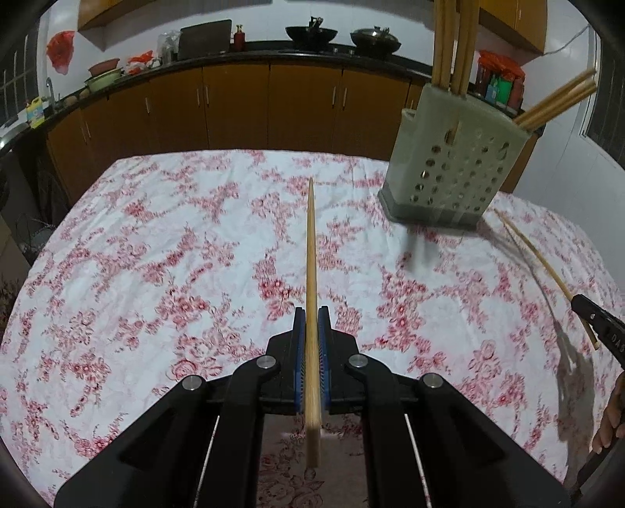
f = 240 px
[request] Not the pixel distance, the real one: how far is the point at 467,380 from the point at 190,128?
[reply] 157.6 cm
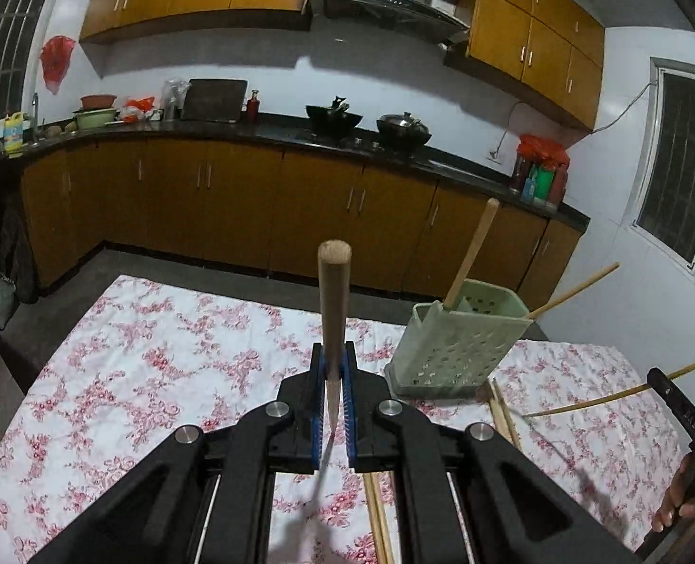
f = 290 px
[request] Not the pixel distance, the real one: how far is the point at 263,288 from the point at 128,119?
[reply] 147.2 cm
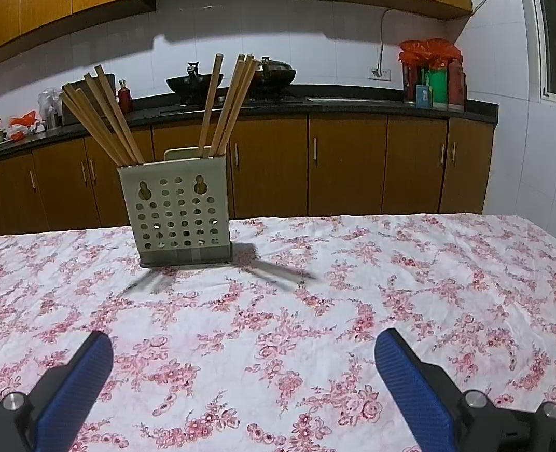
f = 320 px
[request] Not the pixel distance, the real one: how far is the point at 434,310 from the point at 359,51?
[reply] 198.8 cm
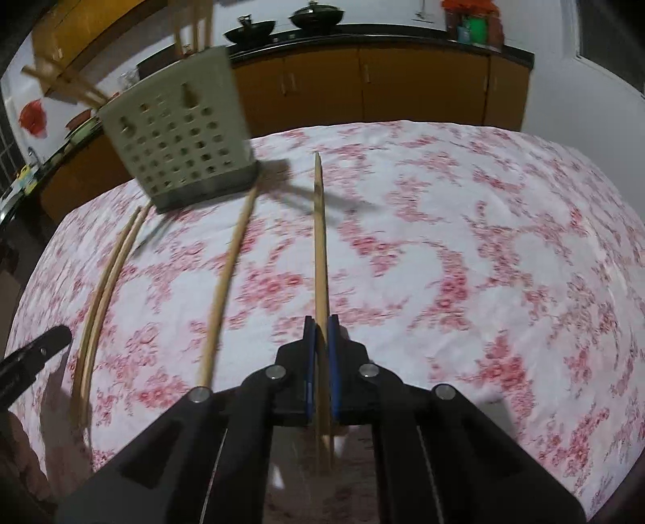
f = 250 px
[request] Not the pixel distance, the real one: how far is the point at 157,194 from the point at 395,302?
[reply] 25.1 cm
